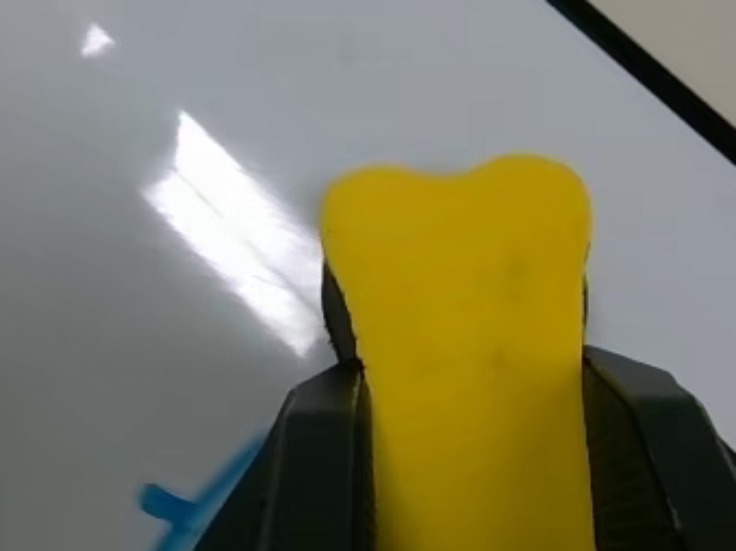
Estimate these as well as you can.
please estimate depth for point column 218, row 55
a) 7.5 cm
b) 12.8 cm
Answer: b
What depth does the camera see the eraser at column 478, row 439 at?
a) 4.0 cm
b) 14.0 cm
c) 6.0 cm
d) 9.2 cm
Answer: d
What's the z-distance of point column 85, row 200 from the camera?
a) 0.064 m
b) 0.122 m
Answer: b
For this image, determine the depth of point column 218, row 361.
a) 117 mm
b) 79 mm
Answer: a
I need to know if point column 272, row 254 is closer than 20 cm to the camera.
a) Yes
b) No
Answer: a
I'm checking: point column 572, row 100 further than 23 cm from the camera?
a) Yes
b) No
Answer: b
